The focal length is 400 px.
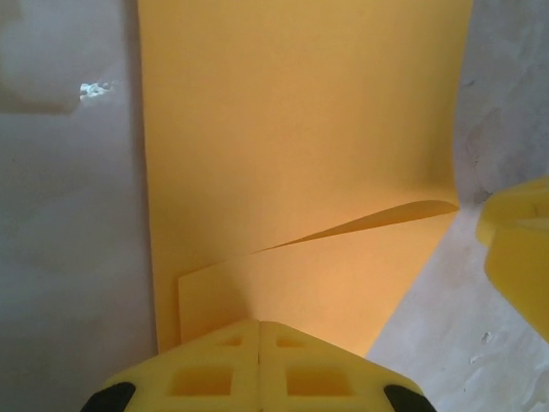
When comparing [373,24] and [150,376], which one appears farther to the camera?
[373,24]

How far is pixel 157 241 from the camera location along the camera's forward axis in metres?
0.08

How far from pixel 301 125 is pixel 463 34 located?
64 mm

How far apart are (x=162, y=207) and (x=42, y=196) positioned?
0.070 feet

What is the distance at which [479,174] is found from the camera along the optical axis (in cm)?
14.4

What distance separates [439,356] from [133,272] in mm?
132

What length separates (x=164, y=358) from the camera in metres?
0.07

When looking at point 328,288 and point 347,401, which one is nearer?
point 347,401

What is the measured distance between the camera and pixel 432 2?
0.11 meters

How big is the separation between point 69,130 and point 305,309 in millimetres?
74

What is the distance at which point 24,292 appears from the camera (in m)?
0.07

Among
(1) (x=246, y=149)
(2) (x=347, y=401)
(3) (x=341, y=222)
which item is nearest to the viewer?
(2) (x=347, y=401)

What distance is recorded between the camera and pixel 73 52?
6.3cm

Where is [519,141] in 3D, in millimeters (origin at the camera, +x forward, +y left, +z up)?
(155, -93, 24)

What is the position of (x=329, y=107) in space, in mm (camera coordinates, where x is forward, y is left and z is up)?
(97, -13, 24)

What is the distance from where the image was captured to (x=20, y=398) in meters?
0.07

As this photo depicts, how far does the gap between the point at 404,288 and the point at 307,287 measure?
0.04 metres

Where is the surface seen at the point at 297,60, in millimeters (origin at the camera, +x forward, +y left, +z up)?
(88, -5, 32)

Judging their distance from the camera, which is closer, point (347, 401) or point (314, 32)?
point (347, 401)

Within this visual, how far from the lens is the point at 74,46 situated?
0.06 metres

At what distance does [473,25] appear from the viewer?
0.396ft

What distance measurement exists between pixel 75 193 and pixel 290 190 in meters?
0.05

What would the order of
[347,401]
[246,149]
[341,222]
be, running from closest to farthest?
[347,401] → [246,149] → [341,222]
